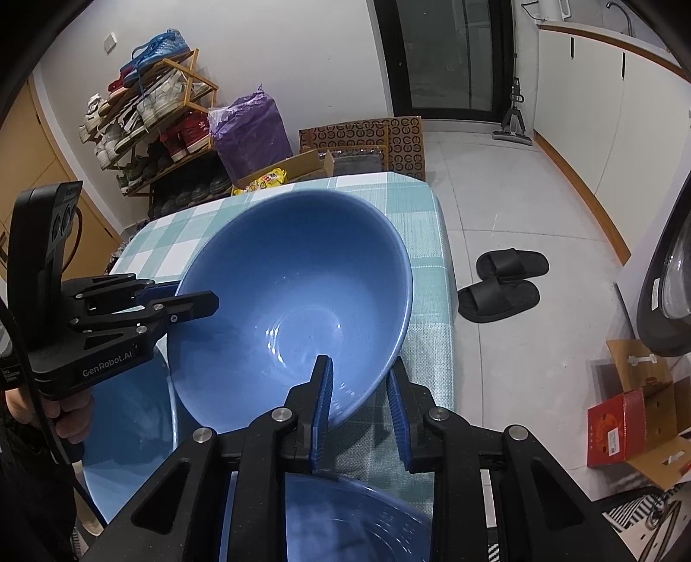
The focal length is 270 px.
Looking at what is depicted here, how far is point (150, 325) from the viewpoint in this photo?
0.12m

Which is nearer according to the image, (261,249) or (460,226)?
(261,249)

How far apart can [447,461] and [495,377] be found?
0.64 metres

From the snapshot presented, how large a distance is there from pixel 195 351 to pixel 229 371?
2.9 cm

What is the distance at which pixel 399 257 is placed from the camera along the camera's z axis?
14.4 centimetres

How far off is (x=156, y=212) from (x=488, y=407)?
5.188 ft

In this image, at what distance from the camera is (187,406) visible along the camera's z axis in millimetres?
121

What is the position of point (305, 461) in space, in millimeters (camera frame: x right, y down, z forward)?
(-15, 46, 64)

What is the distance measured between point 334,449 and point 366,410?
0.134 feet

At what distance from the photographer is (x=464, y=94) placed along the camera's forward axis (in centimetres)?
118.0

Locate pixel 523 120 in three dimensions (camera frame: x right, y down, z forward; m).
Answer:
(1.060, -1.145, 1.162)

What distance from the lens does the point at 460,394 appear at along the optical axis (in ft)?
1.93

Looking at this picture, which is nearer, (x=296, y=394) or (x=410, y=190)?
(x=296, y=394)

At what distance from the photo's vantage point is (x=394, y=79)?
1166mm

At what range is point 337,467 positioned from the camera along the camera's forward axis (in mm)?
171

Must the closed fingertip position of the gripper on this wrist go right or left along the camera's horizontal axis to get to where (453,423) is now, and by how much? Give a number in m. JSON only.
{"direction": "right", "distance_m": 0.028}

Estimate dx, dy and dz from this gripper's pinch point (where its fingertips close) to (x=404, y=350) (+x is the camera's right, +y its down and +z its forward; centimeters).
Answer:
(3.7, 0.6, 8.7)

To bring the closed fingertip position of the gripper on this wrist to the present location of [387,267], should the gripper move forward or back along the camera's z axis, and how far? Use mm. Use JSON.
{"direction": "forward", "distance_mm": 31}

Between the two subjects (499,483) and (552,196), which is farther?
(552,196)

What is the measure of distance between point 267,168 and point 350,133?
1.173 ft

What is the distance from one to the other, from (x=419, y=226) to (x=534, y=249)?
0.75 m

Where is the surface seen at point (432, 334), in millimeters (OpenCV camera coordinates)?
(63, 30, 218)

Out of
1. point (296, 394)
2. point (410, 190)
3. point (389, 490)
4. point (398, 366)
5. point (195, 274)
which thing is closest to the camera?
point (296, 394)

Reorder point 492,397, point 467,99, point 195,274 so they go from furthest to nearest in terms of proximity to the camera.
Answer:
point 467,99 > point 492,397 > point 195,274

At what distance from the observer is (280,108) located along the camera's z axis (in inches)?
33.17

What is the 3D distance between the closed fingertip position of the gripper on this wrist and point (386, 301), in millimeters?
50

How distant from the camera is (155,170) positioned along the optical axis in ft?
2.63
